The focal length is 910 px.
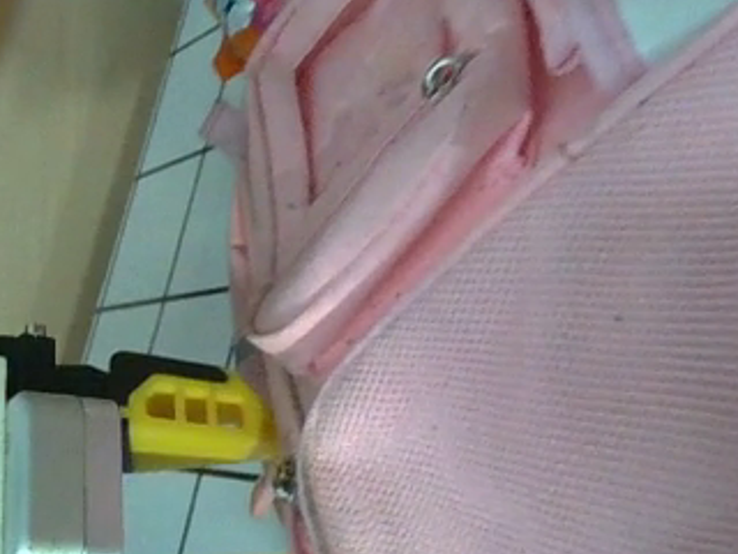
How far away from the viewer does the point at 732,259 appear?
0.504 ft

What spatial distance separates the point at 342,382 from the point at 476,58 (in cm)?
8.6

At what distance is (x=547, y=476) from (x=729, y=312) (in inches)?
1.78

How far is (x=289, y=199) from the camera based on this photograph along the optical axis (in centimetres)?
29.4

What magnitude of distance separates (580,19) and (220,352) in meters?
0.33

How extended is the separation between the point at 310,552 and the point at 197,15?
54.1 cm

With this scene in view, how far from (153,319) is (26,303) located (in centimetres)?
17.8

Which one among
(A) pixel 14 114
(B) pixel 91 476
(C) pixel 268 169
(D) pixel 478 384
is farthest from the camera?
(A) pixel 14 114

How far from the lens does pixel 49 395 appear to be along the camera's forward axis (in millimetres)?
216

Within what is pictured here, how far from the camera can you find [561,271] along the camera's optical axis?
18.2 cm

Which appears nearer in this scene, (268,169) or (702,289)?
(702,289)

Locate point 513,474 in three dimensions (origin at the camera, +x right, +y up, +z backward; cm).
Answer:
(2.8, -3.9, -17.5)

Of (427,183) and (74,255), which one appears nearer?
(427,183)

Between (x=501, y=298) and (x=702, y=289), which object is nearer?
(x=702, y=289)

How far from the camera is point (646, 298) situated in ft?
0.54

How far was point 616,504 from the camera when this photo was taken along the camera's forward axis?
0.508 ft

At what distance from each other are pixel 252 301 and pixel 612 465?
0.16 m

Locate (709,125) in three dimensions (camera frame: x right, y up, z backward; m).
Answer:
(0.064, 0.028, -0.169)

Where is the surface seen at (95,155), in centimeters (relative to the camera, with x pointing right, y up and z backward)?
(-21.2, 9.3, -75.0)

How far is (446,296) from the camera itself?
201 millimetres

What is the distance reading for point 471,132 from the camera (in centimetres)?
21.6

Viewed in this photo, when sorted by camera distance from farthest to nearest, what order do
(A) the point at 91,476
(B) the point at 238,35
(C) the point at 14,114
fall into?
(C) the point at 14,114
(B) the point at 238,35
(A) the point at 91,476

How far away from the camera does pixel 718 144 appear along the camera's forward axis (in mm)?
166
